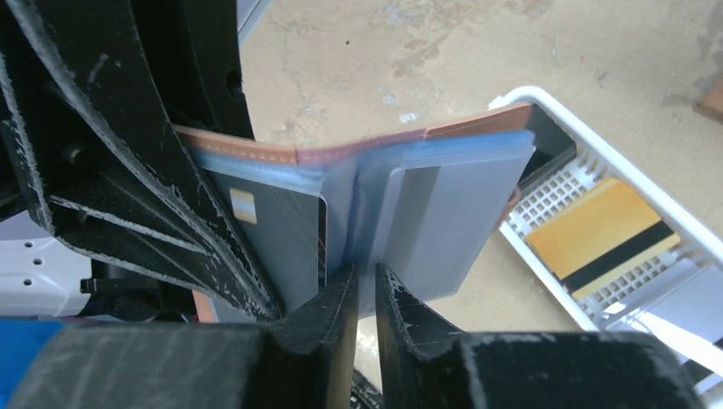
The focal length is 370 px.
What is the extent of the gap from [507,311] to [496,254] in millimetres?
52

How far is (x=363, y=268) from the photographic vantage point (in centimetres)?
13.4

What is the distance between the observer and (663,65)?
1.072ft

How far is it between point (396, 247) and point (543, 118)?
0.26 meters

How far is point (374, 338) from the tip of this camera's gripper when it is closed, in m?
0.25

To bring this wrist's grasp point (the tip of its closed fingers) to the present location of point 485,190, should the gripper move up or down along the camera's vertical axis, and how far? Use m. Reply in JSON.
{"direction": "up", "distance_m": 0.033}

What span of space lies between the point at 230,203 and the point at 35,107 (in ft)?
0.17

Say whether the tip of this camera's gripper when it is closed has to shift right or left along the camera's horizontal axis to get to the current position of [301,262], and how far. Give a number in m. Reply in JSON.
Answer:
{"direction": "left", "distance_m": 0.020}

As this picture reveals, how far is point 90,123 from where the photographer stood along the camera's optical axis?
0.08 m

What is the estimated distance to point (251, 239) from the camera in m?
0.12

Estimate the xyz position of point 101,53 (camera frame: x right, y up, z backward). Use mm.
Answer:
(-57, 34, -79)

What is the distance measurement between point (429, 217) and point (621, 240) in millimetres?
229

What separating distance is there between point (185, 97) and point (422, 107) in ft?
1.11

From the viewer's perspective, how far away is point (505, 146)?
0.423 ft

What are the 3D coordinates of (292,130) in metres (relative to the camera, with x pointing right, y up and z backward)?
(-0.099, 0.103, -0.484)

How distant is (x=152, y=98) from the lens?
9.1cm

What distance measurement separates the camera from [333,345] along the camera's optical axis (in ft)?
0.24

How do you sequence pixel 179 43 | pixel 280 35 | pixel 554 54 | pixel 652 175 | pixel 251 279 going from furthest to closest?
pixel 280 35 > pixel 554 54 > pixel 652 175 > pixel 251 279 > pixel 179 43

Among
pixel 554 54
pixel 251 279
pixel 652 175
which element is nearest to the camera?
pixel 251 279

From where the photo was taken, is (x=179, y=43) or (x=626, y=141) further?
(x=626, y=141)

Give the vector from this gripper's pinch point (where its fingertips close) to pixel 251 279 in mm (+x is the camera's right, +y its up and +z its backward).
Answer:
(-37, 3, 26)

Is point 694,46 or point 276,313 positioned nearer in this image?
point 276,313

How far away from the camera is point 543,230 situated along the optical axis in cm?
30.5

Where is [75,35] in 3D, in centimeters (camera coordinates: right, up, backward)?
(-5.9, 3.5, -7.4)

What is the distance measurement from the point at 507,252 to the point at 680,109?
0.19 metres

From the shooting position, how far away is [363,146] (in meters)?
0.11

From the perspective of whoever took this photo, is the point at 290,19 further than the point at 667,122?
Yes
